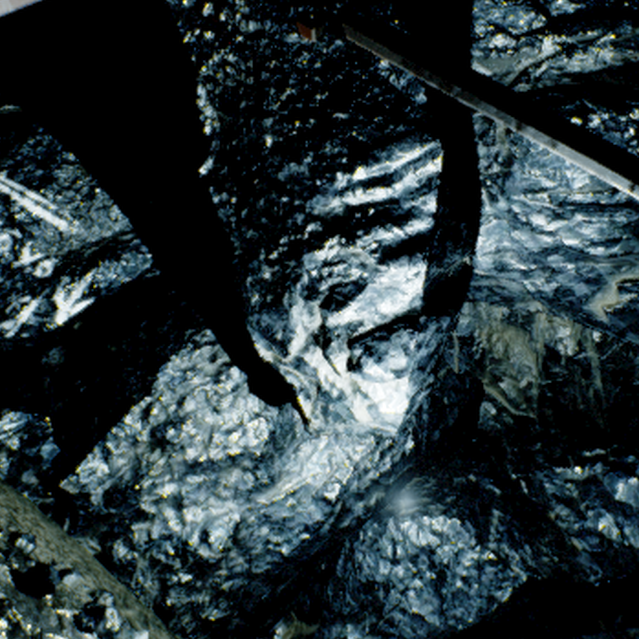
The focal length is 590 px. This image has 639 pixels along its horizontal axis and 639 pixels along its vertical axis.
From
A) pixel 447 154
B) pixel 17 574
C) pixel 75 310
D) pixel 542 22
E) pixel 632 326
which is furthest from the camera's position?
pixel 75 310

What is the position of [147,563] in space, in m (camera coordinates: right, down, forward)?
(-2.04, 2.96, 7.85)

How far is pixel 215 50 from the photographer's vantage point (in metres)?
4.11

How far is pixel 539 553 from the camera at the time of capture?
333 inches

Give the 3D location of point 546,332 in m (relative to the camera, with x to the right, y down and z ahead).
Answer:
(3.34, 0.18, 8.23)

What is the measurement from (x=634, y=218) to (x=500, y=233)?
1397 mm

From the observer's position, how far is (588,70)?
449 centimetres

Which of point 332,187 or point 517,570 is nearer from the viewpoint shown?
point 332,187

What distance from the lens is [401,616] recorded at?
8.65 m

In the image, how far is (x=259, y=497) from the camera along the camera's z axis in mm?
8469

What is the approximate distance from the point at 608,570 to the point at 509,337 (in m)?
3.55

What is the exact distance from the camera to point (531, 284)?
6.73 meters

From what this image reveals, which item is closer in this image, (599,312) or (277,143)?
(277,143)

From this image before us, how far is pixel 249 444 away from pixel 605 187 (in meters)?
5.53

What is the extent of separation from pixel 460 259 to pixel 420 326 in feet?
2.88

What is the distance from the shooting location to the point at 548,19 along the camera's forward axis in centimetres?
431

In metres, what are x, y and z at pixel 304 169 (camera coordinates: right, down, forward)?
(-0.10, -1.22, 4.69)

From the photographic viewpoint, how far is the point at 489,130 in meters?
5.23

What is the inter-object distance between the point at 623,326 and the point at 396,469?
13.3 feet

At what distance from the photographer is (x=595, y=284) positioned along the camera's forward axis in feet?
20.8

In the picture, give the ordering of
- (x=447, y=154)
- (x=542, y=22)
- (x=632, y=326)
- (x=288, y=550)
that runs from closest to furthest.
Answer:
(x=542, y=22) → (x=447, y=154) → (x=632, y=326) → (x=288, y=550)

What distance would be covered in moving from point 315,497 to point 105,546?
106 inches
